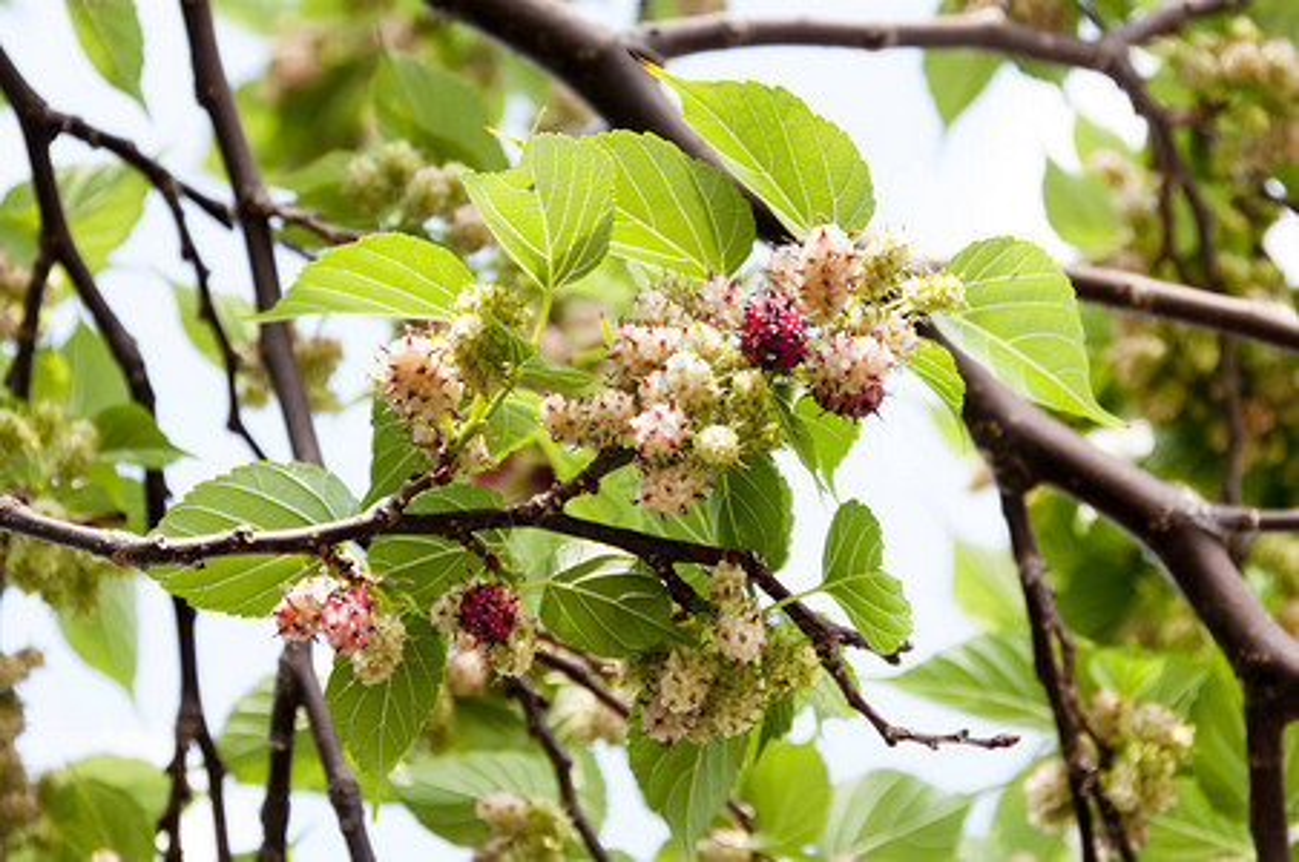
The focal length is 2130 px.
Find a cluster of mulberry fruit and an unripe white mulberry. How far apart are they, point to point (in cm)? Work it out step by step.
Cluster of mulberry fruit: at (745, 351), depth ~ 38.6 cm
Unripe white mulberry: at (421, 383), depth ~ 37.6 cm
Offset across the image ~ 5.8 cm
Depth offset = 38.6 - 37.6 = 1.0 cm
Total distance = sqrt(offset across the image**2 + depth offset**2) = sqrt(5.8**2 + 1.0**2) = 5.9 cm
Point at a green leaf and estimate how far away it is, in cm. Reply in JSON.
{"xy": [780, 150], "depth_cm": 40.2}
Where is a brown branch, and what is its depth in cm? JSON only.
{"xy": [803, 619], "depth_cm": 40.9}
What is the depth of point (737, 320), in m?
0.39
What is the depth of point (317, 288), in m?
0.39
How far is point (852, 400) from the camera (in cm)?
37.8
